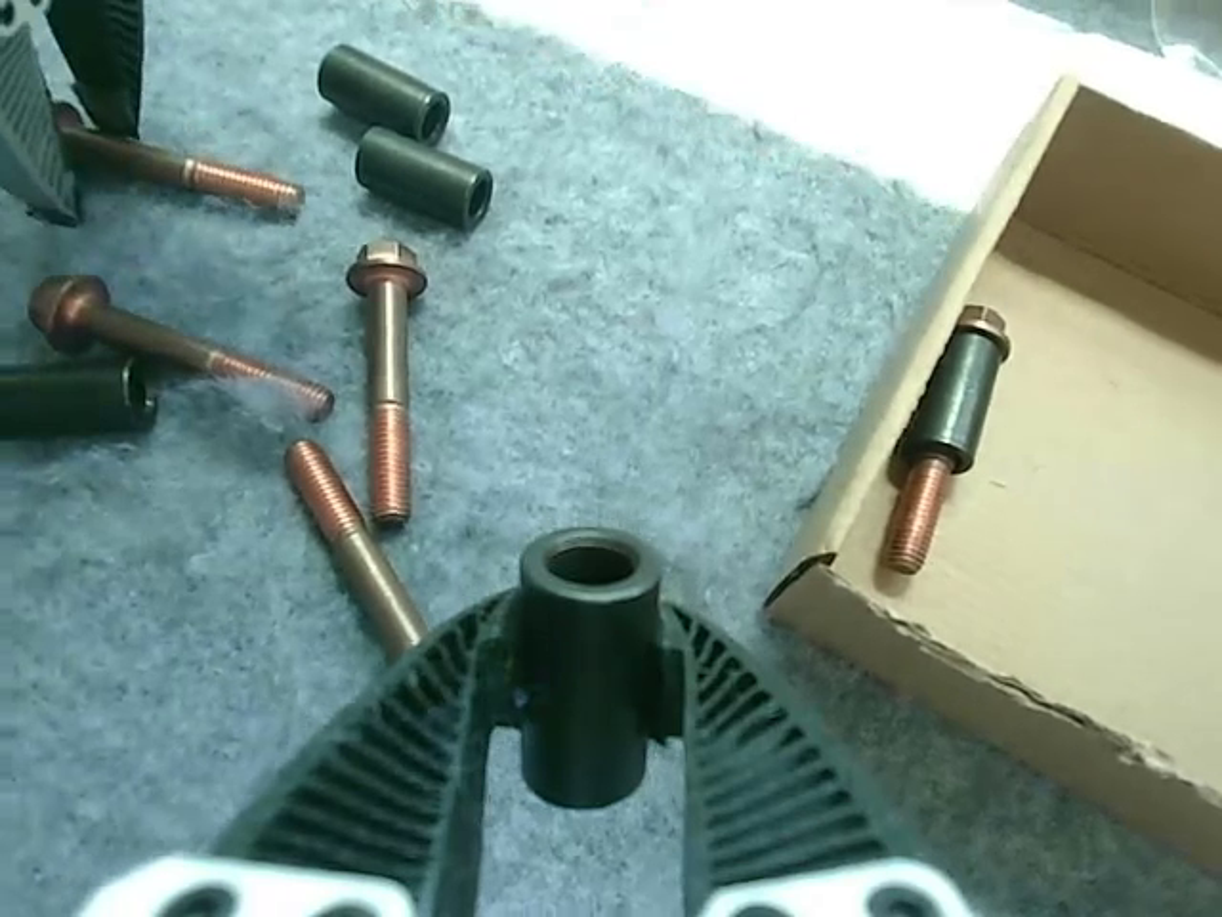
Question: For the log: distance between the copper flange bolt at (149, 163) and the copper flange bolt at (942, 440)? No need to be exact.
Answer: 0.22 m.

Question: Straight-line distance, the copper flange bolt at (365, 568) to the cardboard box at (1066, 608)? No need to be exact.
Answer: 0.17 m.

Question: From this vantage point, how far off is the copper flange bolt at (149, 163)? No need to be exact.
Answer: 0.24 m.

